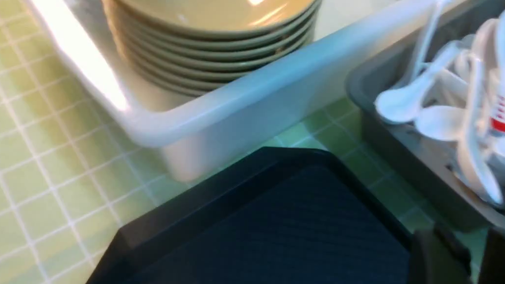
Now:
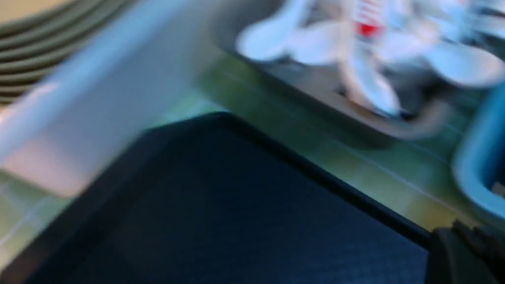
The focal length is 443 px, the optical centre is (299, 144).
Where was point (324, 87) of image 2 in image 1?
[433, 159]
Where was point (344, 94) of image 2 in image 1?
[452, 170]
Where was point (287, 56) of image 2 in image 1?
[408, 122]
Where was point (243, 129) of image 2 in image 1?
[341, 171]
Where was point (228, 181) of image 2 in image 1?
[318, 211]
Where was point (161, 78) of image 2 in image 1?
[291, 108]
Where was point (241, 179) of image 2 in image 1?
[330, 213]
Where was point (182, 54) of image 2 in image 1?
[314, 94]
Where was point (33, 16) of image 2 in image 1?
[237, 36]
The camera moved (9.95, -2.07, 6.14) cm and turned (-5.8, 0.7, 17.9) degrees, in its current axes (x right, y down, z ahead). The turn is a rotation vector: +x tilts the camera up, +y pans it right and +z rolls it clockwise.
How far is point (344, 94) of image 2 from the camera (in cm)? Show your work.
Match in image 1: (452, 170)
Lens distortion: small
Corrected for the turn = (452, 170) rotated by (5.8, -0.7, -17.9) degrees = (440, 78)
Disparity in x = 440 − 344 = 96 px
Pixels from centre = 440 − 299 = 141 px
Depth = (focal length × move right − pixels from centre × move ahead) ÷ disparity = (443 × 9.95 − 141 × 6.14) ÷ 96 = (4407.85 − 865.74) ÷ 96 = 3542.11 ÷ 96 = 36.9 cm
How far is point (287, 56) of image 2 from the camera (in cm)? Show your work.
Match in image 1: (408, 122)
Lens distortion: small
Corrected for the turn = (408, 122) rotated by (5.8, -0.7, -17.9) degrees = (385, 45)
Disparity in x = 385 − 287 = 98 px
Pixels from centre = 385 − 299 = 86 px
Depth = (focal length × move right − pixels from centre × move ahead) ÷ disparity = (443 × 9.95 − 86 × 6.14) ÷ 98 = (4407.85 − 528.04) ÷ 98 = 3879.81 ÷ 98 = 39.6 cm
